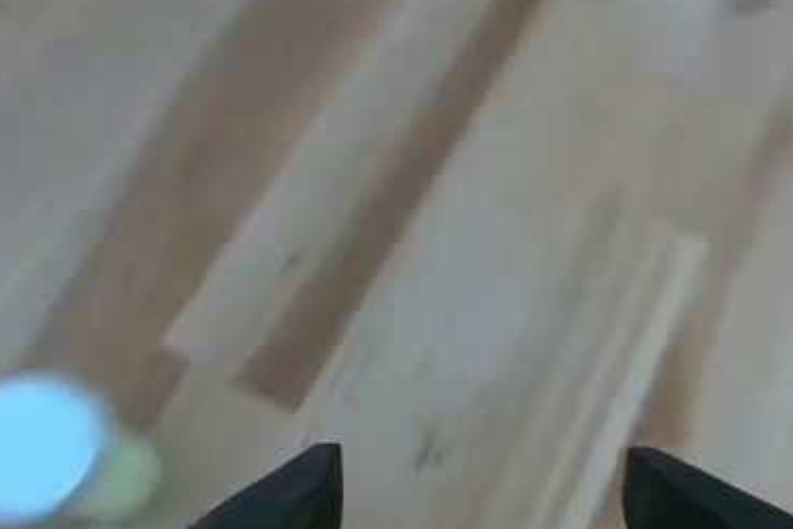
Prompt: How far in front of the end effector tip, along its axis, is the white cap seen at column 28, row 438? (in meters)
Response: approx. 0.023 meters

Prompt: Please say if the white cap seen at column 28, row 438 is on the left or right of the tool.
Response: left

